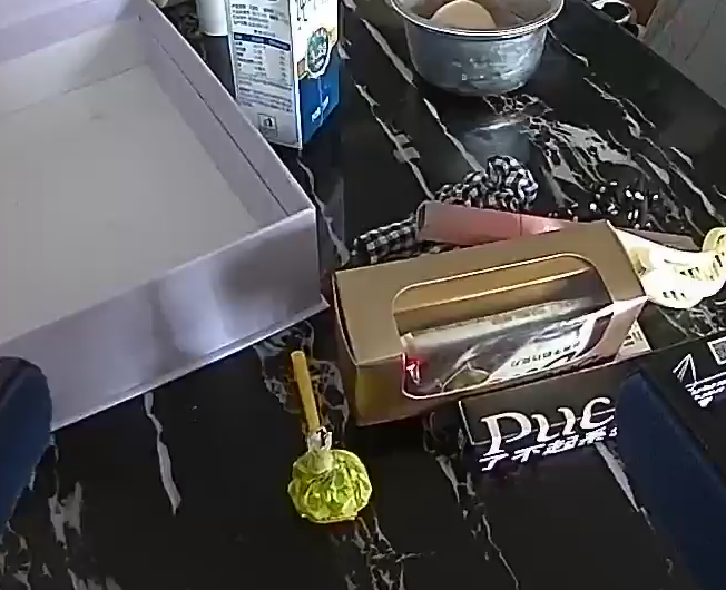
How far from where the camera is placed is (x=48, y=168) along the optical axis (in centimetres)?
33.7

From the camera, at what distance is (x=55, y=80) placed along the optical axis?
36.8 cm

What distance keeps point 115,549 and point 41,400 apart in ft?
0.463

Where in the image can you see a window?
(486,326)

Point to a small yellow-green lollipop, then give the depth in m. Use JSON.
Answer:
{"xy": [326, 482], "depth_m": 0.214}

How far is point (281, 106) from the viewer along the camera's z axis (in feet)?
1.087

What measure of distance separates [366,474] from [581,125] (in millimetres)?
240

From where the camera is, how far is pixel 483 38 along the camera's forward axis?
329 millimetres

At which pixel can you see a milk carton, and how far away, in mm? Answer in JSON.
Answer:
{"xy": [285, 26], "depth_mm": 293}

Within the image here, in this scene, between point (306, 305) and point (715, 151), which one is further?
point (715, 151)

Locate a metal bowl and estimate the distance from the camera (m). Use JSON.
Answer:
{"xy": [480, 31], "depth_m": 0.327}

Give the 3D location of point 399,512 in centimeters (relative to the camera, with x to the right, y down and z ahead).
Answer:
(1.3, 7.7, 23.4)

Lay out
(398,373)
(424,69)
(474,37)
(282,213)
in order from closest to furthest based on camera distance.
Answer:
(398,373) → (282,213) → (474,37) → (424,69)

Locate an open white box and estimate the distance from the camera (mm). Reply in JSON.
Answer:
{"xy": [40, 193], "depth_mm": 326}

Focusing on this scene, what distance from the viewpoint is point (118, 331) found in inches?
9.10

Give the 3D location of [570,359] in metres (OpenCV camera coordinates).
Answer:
(0.072, 0.024, 0.232)

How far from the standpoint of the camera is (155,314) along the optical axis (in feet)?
0.771

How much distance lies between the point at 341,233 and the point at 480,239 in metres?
0.079

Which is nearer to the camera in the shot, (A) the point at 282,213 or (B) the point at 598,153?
(A) the point at 282,213

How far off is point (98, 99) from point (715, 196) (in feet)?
1.167

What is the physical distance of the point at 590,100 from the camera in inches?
14.92

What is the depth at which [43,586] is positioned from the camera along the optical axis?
0.688 feet
